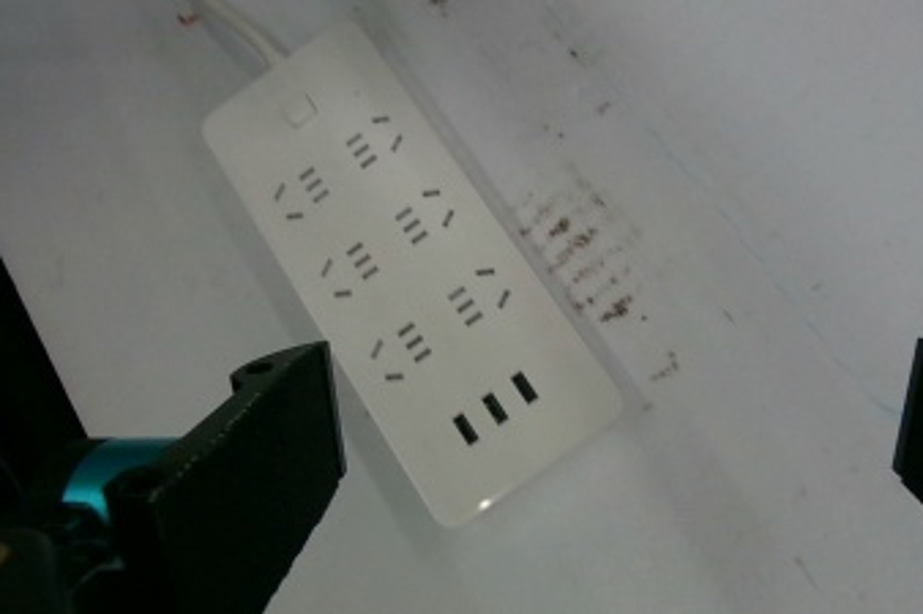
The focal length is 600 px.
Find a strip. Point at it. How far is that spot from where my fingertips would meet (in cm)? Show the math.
Where the fingertips would meet: pixel (600, 361), depth ~ 11.2 cm
Strip: pixel (410, 268), depth ~ 24.3 cm
Ahead = object depth - fingertip depth = 24.3 - 11.2 = 13.1 cm
Right of the fingertips ~ -6.7 cm
Down from the fingertips ~ -3.0 cm
Straight-line distance = sqrt(ahead**2 + right**2 + down**2) = sqrt(13.1**2 + (-6.7)**2 + (-3.0)**2) = 15.0 cm
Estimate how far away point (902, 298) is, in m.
0.24
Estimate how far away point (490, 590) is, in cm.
24.7
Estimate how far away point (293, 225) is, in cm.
25.3
